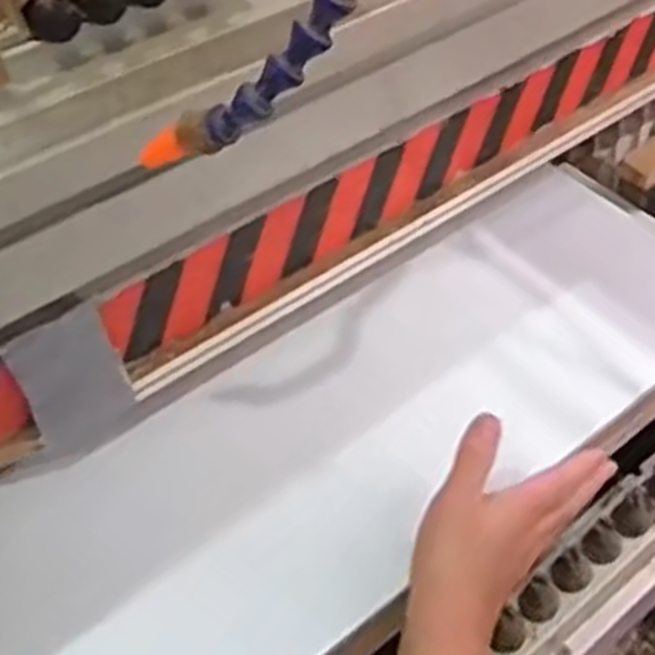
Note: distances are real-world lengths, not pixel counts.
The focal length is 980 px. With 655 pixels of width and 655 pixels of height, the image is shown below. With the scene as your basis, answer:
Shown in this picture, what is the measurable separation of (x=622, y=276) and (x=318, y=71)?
265 mm

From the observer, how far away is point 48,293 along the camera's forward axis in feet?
1.802

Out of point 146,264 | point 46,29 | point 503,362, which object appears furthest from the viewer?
point 503,362

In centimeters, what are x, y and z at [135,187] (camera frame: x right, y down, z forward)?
(-10.1, -7.6, 54.1)

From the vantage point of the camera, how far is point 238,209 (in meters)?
0.590

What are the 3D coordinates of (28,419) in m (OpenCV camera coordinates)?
(-0.163, 0.047, 0.591)

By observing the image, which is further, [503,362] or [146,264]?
[503,362]

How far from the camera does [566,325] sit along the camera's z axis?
649 mm

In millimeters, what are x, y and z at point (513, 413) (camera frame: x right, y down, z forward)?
(114, 51, 605)

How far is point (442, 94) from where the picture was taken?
2.072 feet

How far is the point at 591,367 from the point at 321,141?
0.733 feet

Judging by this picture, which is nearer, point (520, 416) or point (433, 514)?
point (433, 514)

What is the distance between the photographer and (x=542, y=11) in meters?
0.643

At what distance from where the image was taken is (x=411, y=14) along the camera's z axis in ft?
1.900

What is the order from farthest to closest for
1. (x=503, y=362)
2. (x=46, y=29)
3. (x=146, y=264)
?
(x=503, y=362), (x=146, y=264), (x=46, y=29)

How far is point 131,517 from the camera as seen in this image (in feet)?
1.967

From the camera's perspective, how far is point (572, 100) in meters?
0.715

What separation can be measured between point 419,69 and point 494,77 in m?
0.072

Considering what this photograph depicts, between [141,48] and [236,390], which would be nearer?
[141,48]

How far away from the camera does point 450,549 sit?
0.524 metres

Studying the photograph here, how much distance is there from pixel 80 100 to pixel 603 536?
467mm

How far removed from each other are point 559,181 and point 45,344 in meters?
0.398

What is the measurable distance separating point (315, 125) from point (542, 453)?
9.32 inches
